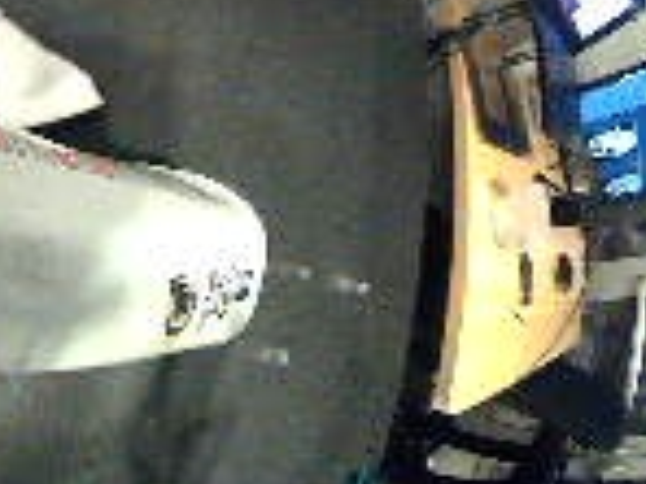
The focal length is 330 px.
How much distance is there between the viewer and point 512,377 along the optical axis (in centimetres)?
63.8

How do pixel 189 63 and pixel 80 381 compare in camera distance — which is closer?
pixel 80 381

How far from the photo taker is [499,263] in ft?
1.841

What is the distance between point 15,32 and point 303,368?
300mm

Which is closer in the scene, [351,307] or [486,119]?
[351,307]

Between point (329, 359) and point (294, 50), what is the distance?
0.885 ft

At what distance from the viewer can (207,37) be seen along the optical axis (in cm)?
19.8

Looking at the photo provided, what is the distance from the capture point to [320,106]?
10.76 inches

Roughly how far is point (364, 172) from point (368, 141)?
33mm

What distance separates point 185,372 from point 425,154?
0.334 metres

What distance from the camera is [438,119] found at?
76.0 cm

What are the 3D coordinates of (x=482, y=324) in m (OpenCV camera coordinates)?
(0.247, 0.140, 0.511)

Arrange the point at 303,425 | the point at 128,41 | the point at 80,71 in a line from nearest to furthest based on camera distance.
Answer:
the point at 80,71 → the point at 128,41 → the point at 303,425

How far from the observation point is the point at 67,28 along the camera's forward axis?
0.132 metres

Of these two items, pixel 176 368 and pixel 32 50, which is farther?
pixel 176 368

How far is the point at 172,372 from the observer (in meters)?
0.199

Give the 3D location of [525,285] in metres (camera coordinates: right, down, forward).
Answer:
(0.408, 0.111, 0.640)

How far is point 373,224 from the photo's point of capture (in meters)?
0.318

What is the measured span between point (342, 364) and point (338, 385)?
0.020 metres

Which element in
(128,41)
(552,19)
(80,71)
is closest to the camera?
(80,71)

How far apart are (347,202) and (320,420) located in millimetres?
192

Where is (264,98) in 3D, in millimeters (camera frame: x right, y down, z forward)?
(-44, -110, 234)

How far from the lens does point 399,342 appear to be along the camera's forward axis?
1.147 ft
